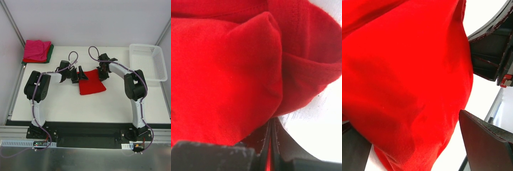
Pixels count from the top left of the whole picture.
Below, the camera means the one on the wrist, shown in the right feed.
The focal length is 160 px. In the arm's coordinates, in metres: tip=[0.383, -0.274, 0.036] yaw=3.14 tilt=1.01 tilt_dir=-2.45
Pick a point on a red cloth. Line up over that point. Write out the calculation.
Red cloth: at (393, 77)
Spot straight below the gripper: (415, 109)
Gap right in the image ≈ -0.021 m
Gap up in the image ≈ 0.035 m
Image right, in the arm's axes = (cos(yaw), sin(yaw)) = (cos(3.14), sin(3.14)) = (-1.000, 0.002)
Image up, in the arm's axes = (-sin(yaw), cos(yaw)) = (-0.002, -1.000)
Move = gap right * image right + gap up * image up = -0.021 * (-1.000, 0.002) + 0.035 * (-0.002, -1.000) = (0.021, -0.035) m
Target = tip + move = (0.383, -0.274) + (0.021, -0.035) = (0.404, -0.309) m
Length of the move = sqrt(0.021^2 + (-0.035)^2) = 0.041 m
Lined up before the move (within 0.02 m)? 0.041 >= 0.02, so no
